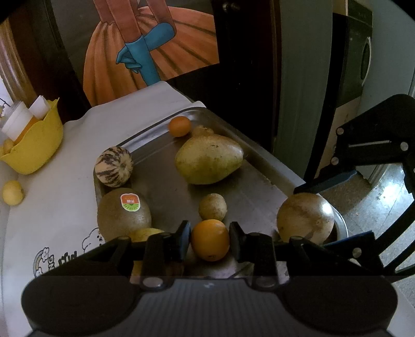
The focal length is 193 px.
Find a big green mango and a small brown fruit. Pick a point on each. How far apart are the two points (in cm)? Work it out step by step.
Big green mango: at (208, 158), depth ~ 18.6 cm
Small brown fruit: at (213, 206), depth ~ 17.9 cm
Gap across the image ~ 4.6 cm
Depth gap = 18.6 - 17.9 = 0.7 cm
Distance = sqrt(gap across the image**2 + depth gap**2) = sqrt(4.6**2 + 0.7**2) = 4.7 cm
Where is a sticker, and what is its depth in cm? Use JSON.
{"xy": [130, 202], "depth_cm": 16.9}
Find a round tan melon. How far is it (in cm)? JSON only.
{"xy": [305, 218], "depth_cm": 13.0}
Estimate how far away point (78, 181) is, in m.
0.27
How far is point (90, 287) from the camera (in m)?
0.05
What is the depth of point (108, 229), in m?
0.16
